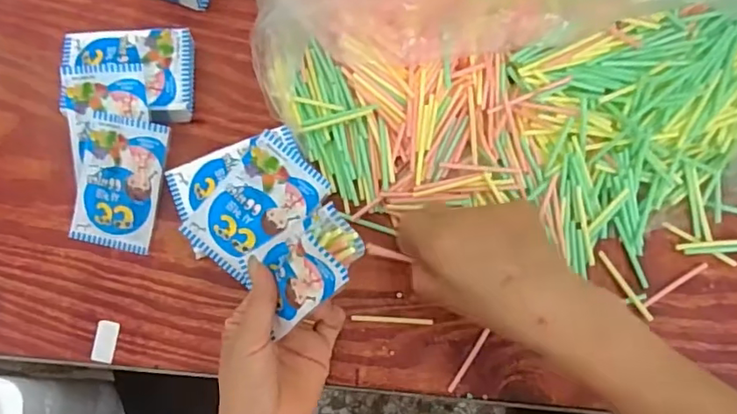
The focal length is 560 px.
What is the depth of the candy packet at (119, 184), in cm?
45.1
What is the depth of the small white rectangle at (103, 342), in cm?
44.7
